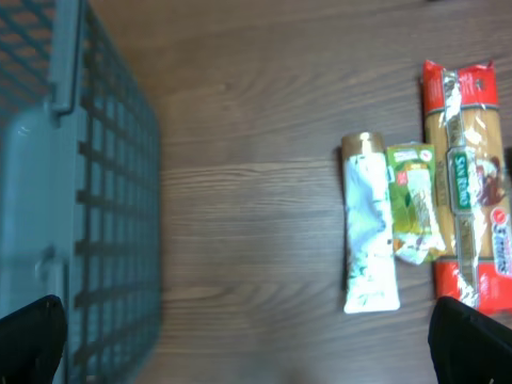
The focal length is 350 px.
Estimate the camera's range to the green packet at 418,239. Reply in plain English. Along the camera's viewing axis, the green packet at 418,239 is 0.388 meters out.
